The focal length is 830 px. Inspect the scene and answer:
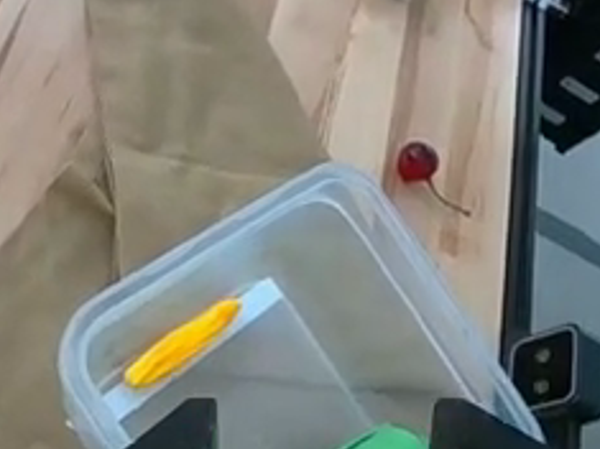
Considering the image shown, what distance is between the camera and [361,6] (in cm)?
54.0

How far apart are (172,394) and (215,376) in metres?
0.024

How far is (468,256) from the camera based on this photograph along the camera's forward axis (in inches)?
19.55

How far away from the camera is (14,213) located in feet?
1.166

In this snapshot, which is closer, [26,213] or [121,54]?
[26,213]

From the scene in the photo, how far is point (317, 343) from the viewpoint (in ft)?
1.327

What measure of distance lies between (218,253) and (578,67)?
604 millimetres

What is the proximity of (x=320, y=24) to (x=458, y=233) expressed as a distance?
0.151 meters

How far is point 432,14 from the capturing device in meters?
0.578

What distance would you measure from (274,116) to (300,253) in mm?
95

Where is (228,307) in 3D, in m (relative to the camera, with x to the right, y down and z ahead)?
(-0.033, 0.038, 0.374)

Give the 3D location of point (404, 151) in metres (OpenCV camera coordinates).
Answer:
(0.060, -0.041, 0.485)

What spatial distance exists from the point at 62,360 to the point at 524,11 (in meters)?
0.492

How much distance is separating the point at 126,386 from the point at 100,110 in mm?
137

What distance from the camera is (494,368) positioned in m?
0.367

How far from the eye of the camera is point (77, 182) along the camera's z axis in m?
0.375

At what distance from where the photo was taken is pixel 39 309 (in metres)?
0.341

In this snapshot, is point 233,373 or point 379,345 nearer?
point 233,373

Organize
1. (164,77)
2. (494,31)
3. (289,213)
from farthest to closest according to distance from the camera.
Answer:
1. (494,31)
2. (164,77)
3. (289,213)

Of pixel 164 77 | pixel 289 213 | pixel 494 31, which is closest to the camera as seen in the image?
pixel 289 213

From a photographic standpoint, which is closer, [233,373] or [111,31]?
[233,373]

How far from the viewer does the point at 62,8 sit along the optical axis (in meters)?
0.415

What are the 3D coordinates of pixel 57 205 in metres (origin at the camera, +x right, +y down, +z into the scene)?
(-0.108, -0.008, 0.366)
